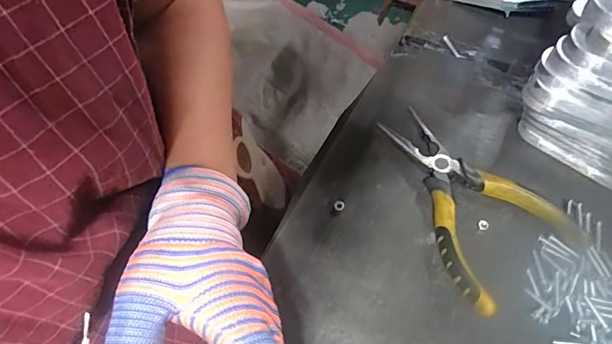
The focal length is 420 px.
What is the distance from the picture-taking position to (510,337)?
253 mm

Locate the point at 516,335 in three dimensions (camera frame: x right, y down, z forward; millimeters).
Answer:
(127, 98, 253)

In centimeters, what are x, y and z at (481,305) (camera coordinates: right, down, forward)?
(10.4, 7.9, 25.0)

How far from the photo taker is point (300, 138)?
4.209ft

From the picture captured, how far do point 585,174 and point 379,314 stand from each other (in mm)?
188

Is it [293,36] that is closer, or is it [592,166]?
[592,166]

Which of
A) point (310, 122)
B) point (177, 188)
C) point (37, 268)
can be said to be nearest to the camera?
point (37, 268)

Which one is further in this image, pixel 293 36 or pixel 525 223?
pixel 293 36

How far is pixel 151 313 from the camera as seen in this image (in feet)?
0.607

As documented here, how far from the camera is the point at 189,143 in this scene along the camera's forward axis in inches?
10.16

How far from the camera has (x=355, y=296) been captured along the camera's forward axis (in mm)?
267

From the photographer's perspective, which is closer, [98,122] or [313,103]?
[98,122]

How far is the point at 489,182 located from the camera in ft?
0.963

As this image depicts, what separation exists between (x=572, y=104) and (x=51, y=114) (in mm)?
292

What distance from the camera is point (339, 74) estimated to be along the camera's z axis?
1417 millimetres

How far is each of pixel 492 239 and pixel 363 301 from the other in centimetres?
9.9

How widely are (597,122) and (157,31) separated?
300mm

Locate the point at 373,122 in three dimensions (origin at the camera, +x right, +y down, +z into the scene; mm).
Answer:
(54, -39, 332)

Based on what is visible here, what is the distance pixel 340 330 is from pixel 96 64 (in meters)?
0.199

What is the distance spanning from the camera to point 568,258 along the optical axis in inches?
10.71

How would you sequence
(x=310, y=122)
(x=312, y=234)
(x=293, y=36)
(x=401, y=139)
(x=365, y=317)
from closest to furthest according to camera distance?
(x=365, y=317)
(x=312, y=234)
(x=401, y=139)
(x=310, y=122)
(x=293, y=36)

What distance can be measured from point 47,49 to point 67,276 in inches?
4.18

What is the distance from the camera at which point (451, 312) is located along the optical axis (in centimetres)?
26.1
